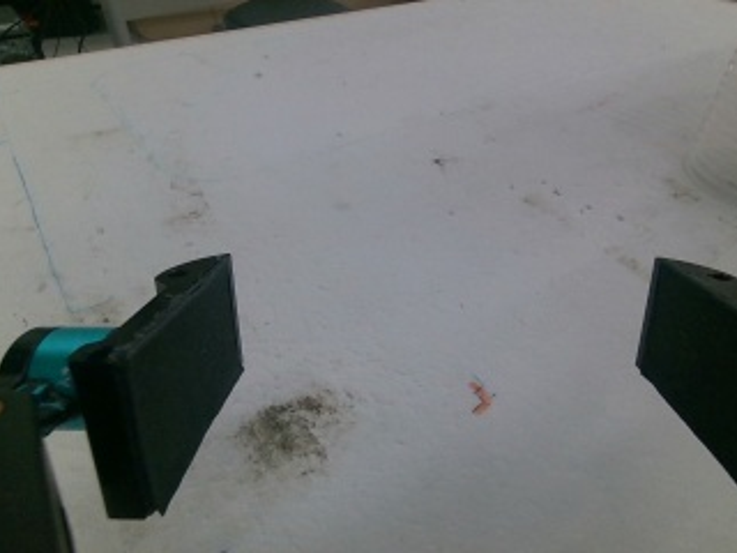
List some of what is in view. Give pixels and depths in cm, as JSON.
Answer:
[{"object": "small orange scrap", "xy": [477, 399], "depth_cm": 14.5}]

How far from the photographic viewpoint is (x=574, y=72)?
34.9cm

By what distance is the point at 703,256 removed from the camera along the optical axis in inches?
7.67

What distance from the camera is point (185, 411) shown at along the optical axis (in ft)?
0.27

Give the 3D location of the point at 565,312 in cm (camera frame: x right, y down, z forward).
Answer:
(6.9, 1.3, 17.2)

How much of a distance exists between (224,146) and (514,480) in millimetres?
209

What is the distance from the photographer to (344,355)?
15.8 centimetres

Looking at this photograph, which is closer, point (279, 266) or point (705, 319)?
point (705, 319)

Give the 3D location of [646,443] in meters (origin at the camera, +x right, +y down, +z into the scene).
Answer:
(0.077, 0.046, 0.134)

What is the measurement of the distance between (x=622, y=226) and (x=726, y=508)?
4.78 inches

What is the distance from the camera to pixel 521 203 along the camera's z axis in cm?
22.2

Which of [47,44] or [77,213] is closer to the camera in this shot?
[77,213]

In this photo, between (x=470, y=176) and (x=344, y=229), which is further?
(x=470, y=176)

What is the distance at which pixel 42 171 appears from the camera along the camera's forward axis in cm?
23.9

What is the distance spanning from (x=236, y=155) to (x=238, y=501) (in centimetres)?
17.6

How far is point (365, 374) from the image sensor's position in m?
0.15

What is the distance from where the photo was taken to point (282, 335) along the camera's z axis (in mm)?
164

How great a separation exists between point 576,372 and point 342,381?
0.07 meters
